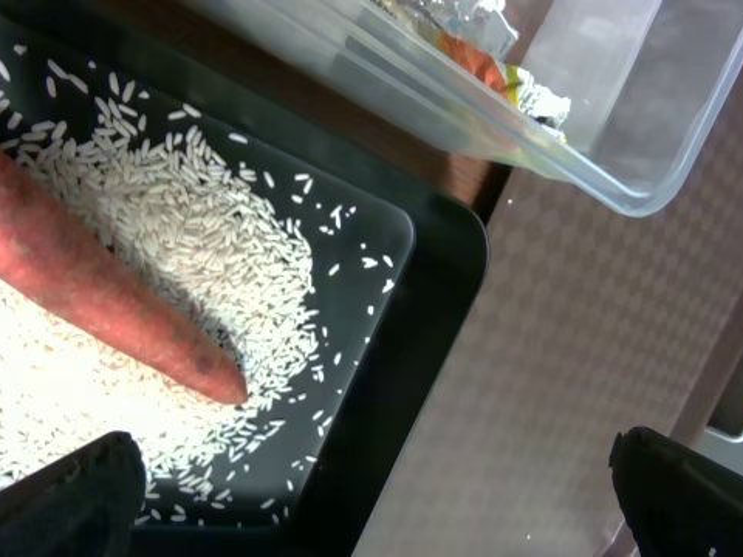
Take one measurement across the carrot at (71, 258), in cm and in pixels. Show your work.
Real size: about 2.6 cm
Edge pixels: (37, 303), (92, 232)
Apparent size = sqrt((92 - 37)^2 + (303 - 232)^2) = 90 px
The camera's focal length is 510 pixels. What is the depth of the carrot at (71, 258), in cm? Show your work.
Distance = focal length * real size / apparent size = 510 * 2.6 / 90 = 14.7 cm
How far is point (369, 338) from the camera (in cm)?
23.5
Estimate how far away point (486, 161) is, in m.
0.24
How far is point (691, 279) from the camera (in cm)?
35.0
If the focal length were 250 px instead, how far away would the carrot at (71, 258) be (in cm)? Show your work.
Distance = focal length * real size / apparent size = 250 * 2.6 / 90 = 7.2 cm
